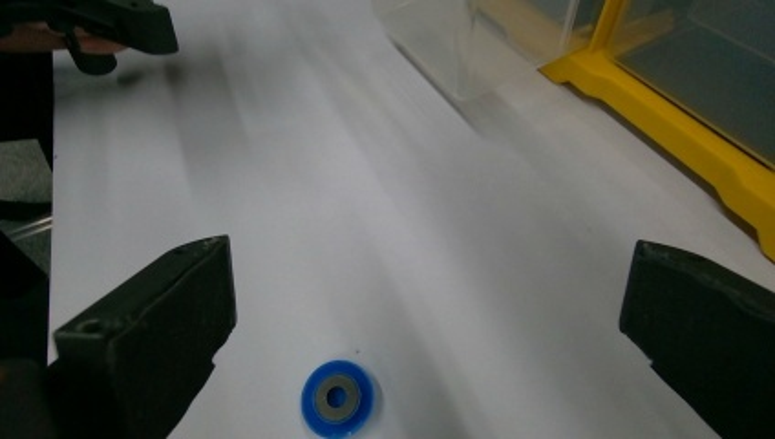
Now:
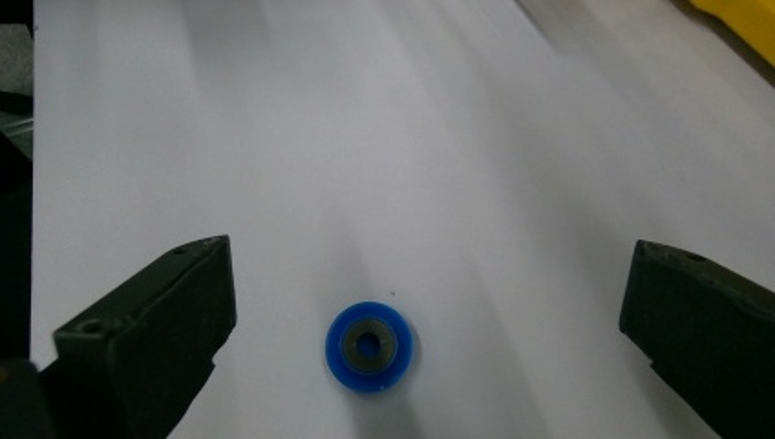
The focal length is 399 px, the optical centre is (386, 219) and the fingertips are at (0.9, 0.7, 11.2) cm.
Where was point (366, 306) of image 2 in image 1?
[335, 364]
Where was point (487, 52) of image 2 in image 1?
[424, 141]
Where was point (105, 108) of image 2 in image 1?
[112, 208]
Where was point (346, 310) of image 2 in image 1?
[318, 368]
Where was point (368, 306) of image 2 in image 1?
[337, 364]
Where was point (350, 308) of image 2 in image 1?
[321, 366]
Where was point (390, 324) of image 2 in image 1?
[354, 378]
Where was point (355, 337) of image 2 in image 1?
[325, 391]
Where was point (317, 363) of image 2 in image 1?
[293, 415]
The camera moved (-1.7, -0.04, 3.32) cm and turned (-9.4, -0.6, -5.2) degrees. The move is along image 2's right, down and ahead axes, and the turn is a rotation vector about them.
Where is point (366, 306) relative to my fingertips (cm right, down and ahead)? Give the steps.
In image 1: (335, 364)
Lens distortion: small
Without the rotation = (335, 364) rotated by (9.4, 0.6, 5.2) degrees = (332, 289)
Parallax in x = 332 - 366 = -34 px
Pixels from centre = 332 - 386 = -54 px
Depth = (focal length · move right - pixels from centre · move ahead) / parallax = (399 · (-1.7) - (-54) · 3.32) / (-34) = (-678.3 - (-179.28)) / (-34) = -499.02 / (-34) = 14.7 cm
Right of the camera = (x - centre x) · depth / focal length = (366 - 386) · 14.7 / 399 = -0.7 cm
Down from the camera = (y - centre y) · depth / focal length = (306 - 219) · 14.7 / 399 = 3.2 cm
Offset = (right, down, depth) - fingertips = (-0.7, 3.2, 14.7) - (0.9, 0.7, 11.2) = (-1.6, 2.5, 3.5) cm
Between the fingers? no
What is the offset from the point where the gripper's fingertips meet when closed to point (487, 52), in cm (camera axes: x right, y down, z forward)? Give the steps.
In image 1: (424, 141)
Lens distortion: small
Without the rotation = (424, 141) rotated by (9.4, 0.6, 5.2) degrees = (440, 74)
Parallax in x = 440 - 487 = -47 px
Pixels from centre = 440 - 386 = 54 px
Depth = (focal length · move right - pixels from centre · move ahead) / parallax = (399 · (-1.7) - 54 · 3.32) / (-47) = (-678.3 - 179.28) / (-47) = -857.58 / (-47) = 18.2 cm
Right of the camera = (x - centre x) · depth / focal length = (487 - 386) · 18.2 / 399 = 4.6 cm
Down from the camera = (y - centre y) · depth / focal length = (52 - 219) · 18.2 / 399 = -7.6 cm
Offset = (right, down, depth) - fingertips = (4.6, -7.6, 18.2) - (0.9, 0.7, 11.2) = (3.7, -8.3, 7.0) cm
Between the fingers? no
